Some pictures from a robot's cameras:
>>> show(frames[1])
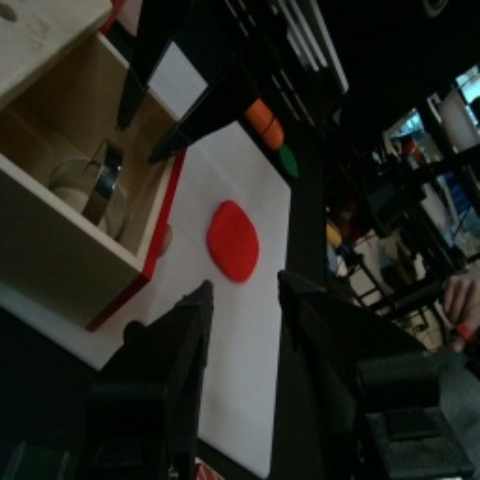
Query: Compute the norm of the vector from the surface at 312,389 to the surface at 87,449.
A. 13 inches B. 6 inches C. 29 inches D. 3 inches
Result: D. 3 inches
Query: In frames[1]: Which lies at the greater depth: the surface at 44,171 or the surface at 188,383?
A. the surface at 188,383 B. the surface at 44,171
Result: B. the surface at 44,171
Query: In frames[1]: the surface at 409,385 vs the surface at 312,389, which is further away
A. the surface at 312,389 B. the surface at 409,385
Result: A. the surface at 312,389
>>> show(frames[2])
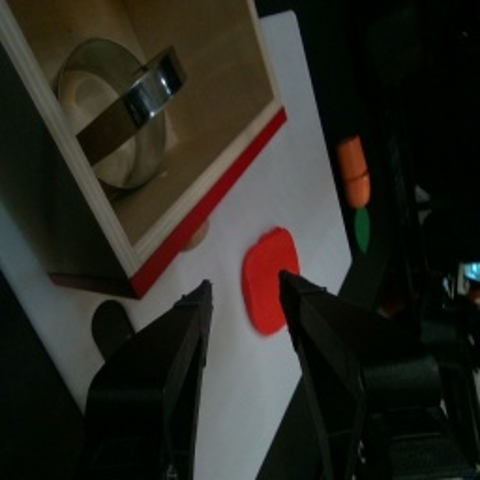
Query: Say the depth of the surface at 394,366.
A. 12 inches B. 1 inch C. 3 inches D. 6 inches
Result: C. 3 inches
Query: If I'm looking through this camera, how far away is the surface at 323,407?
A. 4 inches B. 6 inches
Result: A. 4 inches
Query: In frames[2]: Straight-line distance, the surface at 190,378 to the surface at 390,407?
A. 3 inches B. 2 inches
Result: A. 3 inches
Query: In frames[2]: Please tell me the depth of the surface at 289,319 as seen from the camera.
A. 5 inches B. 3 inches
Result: A. 5 inches
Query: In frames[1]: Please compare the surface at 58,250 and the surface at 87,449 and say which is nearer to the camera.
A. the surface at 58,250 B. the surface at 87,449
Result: B. the surface at 87,449
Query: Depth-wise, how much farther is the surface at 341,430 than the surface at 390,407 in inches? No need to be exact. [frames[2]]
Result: 1 inch.
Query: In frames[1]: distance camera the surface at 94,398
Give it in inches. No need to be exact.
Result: 3 inches.
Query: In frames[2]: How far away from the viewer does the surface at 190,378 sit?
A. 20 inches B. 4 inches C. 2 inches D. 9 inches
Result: B. 4 inches
